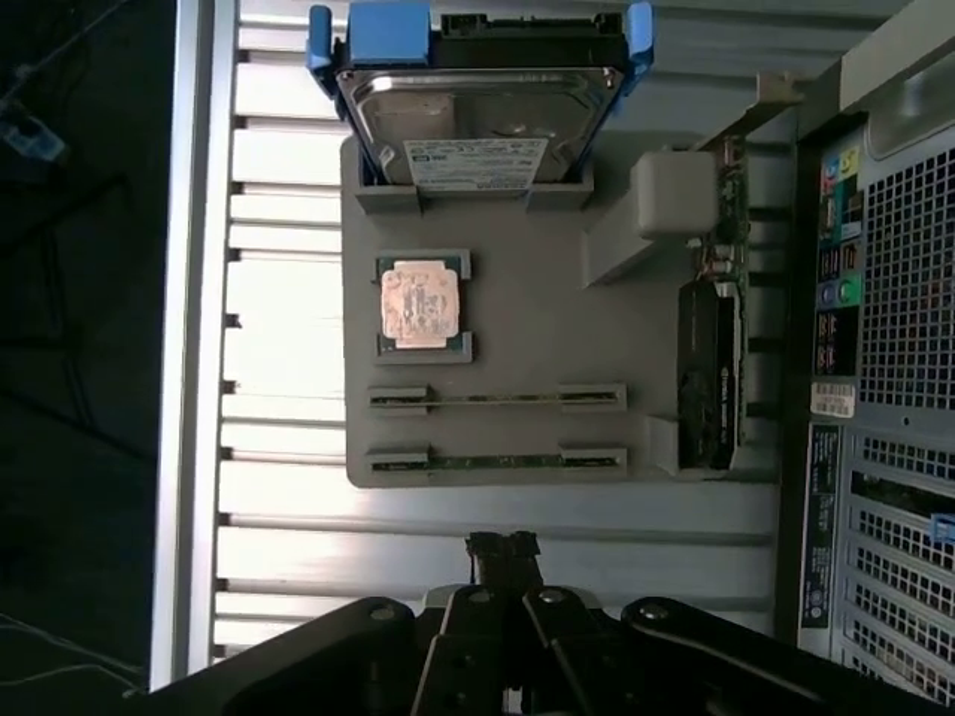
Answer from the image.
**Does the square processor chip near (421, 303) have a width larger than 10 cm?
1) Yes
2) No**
2) No

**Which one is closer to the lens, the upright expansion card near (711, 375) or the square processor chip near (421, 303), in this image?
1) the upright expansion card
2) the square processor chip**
1) the upright expansion card

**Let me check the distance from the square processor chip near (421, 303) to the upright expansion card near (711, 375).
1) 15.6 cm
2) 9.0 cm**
1) 15.6 cm

